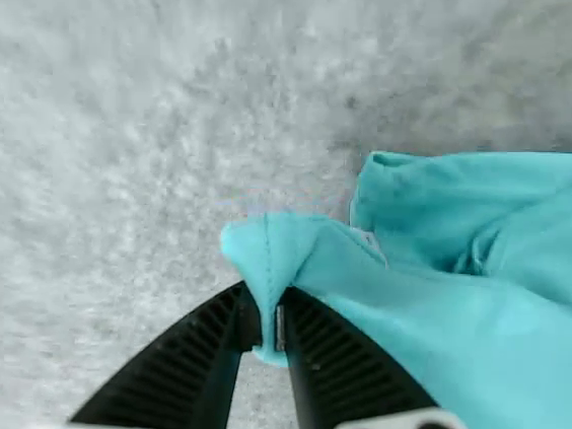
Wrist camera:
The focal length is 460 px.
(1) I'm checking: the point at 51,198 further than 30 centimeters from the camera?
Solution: Nope.
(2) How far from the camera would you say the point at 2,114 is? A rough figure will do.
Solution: Roughly 15 centimeters.
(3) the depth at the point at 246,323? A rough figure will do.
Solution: Roughly 12 centimeters.
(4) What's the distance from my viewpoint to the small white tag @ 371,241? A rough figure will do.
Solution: Roughly 15 centimeters.
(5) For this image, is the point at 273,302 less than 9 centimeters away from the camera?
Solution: Nope.
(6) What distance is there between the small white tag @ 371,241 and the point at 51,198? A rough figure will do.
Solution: Roughly 11 centimeters.
